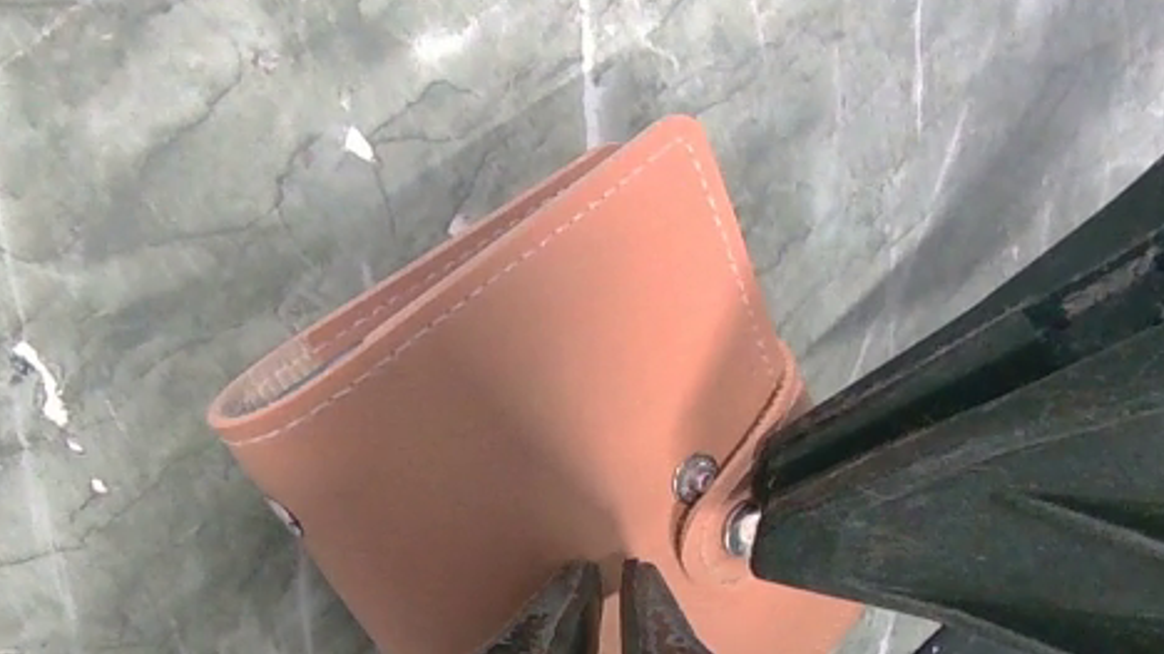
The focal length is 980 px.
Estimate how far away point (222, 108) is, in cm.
11.6
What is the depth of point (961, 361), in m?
0.139
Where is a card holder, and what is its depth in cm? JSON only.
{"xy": [478, 428], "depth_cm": 13.0}
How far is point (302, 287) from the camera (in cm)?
12.8
